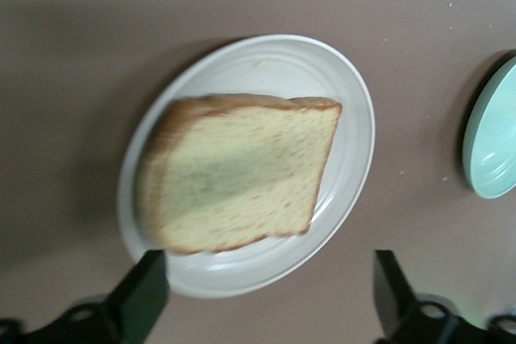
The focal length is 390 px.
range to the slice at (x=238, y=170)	262 mm
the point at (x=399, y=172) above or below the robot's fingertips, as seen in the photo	above
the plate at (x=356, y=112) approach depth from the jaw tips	162 mm
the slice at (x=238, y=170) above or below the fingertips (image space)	above
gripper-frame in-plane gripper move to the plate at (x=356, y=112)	61 mm to the right and 50 mm up
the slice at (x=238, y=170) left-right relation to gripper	left
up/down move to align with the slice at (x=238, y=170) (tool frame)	16 mm up
